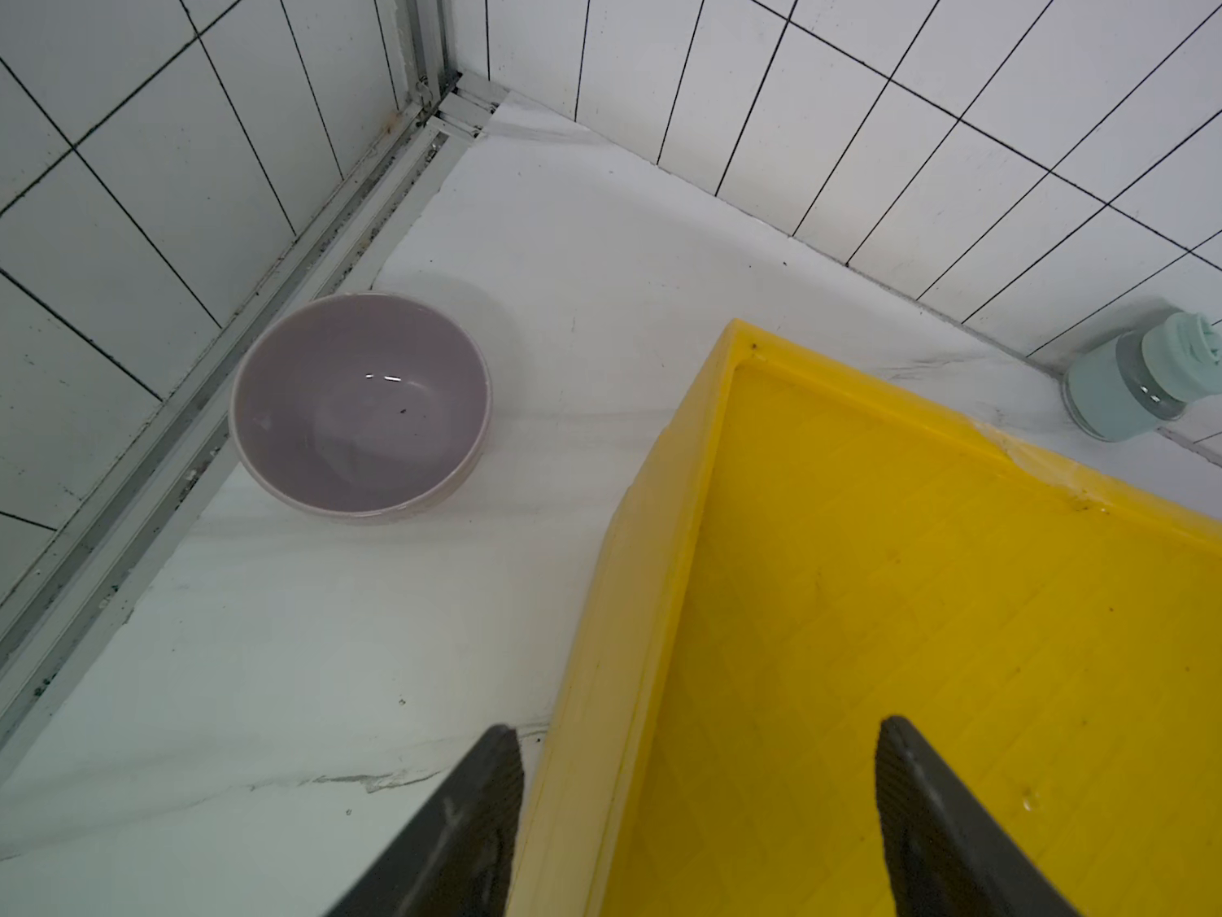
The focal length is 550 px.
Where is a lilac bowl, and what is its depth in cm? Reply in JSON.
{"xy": [361, 401], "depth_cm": 31.6}
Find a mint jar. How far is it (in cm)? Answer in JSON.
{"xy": [1146, 372], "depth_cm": 44.5}
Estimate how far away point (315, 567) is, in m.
0.291
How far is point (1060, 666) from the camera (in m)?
0.146
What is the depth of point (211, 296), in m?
0.339
